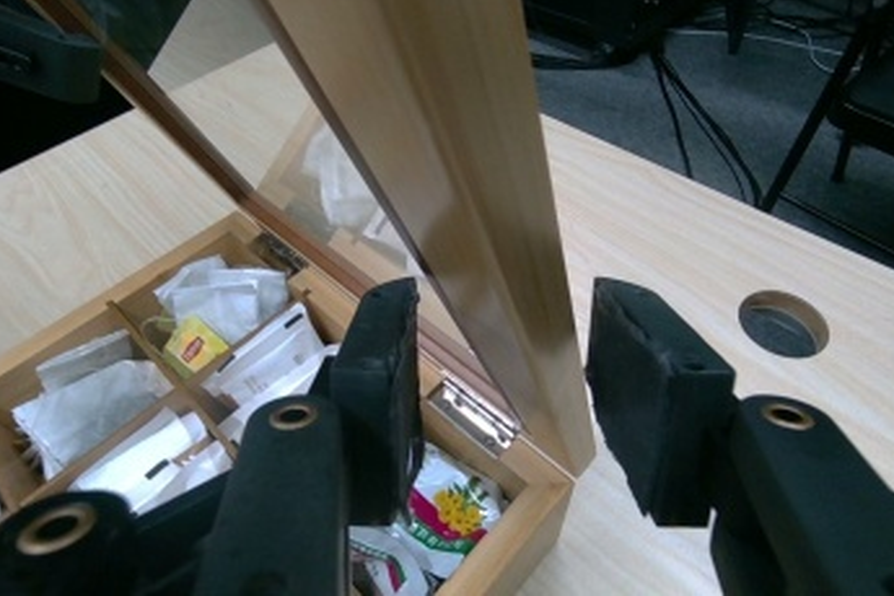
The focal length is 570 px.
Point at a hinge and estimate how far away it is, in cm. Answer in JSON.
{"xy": [472, 415], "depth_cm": 22.7}
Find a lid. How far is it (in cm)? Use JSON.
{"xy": [405, 47], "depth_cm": 5.0}
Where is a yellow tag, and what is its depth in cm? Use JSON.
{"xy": [195, 345], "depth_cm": 27.0}
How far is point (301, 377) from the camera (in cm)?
25.9
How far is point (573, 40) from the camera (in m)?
1.687
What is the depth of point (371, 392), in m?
0.072
